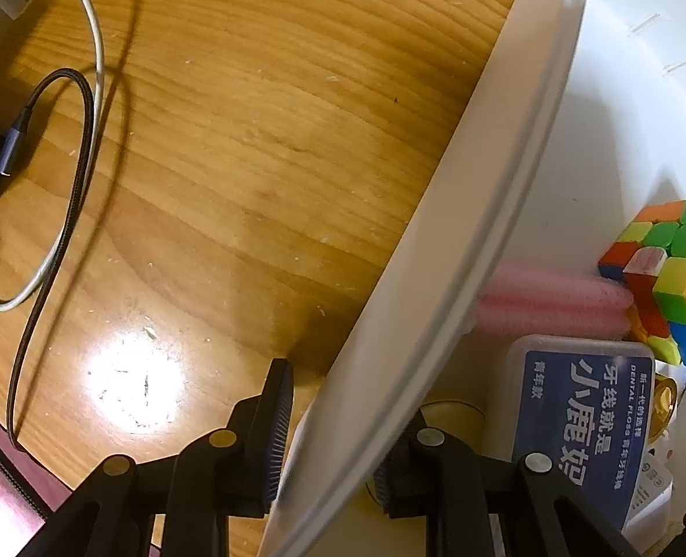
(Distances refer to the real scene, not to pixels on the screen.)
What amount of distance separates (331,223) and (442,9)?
13.14 inches

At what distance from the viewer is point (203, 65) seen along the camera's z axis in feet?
1.131

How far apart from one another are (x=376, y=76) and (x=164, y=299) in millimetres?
353

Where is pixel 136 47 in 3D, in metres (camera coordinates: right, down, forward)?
(-0.267, -0.307, 0.333)

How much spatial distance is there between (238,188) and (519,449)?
380 mm

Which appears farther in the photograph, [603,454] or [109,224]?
[109,224]

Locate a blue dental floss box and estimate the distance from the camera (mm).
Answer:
(579, 414), 258 mm

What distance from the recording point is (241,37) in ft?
1.132

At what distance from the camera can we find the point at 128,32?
1.077 feet

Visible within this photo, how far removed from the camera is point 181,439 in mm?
376

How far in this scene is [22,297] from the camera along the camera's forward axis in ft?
1.105

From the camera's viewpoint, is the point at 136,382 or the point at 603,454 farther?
the point at 136,382

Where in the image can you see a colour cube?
[683,269]

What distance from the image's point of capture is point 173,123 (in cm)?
34.9

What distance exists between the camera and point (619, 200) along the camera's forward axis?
0.396m

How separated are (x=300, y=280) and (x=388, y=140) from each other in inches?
7.17

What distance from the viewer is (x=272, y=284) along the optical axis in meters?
0.371

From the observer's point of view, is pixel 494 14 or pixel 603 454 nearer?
pixel 603 454

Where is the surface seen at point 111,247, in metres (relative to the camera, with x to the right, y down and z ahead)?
(-0.274, -0.037, 0.354)
